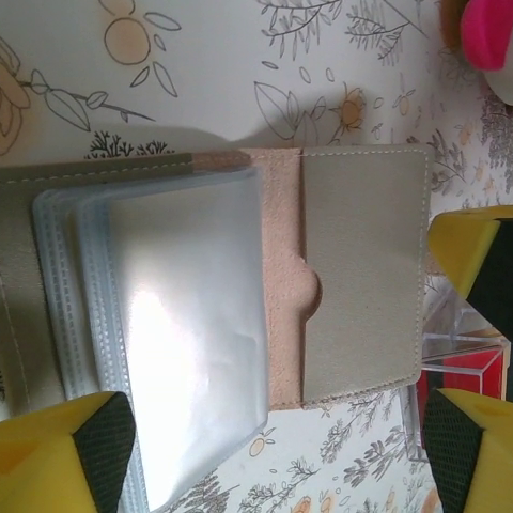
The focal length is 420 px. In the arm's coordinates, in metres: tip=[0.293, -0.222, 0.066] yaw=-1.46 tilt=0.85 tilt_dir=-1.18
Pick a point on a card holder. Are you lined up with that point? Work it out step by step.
Card holder: at (363, 266)
Going straight down, the gripper lands at: (191, 364)
Error right in the picture ≈ 0.075 m
Error up in the picture ≈ 0.014 m
Picture right, in the arm's axes = (cos(yaw), sin(yaw)) = (cos(-1.46), sin(-1.46)) = (0.111, -0.994)
Picture up, in the arm's axes = (-sin(yaw), cos(yaw)) = (0.994, 0.111)
Move = error right × picture right + error up × picture up = 0.075 × (0.111, -0.994) + 0.014 × (0.994, 0.111) = (0.022, -0.073) m
Goal = tip + move = (0.293, -0.222) + (0.022, -0.073) = (0.315, -0.295) m
Length of the move = √(0.022² + (-0.073)²) = 0.076 m
Lined up (within 0.02 m)? 0.076 ≥ 0.02, so no
